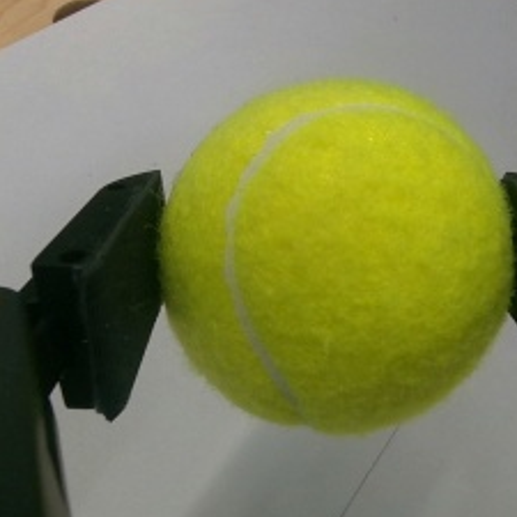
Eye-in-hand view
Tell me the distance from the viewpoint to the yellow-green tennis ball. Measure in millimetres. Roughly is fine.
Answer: about 82 millimetres
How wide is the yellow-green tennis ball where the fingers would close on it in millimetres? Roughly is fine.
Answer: about 67 millimetres
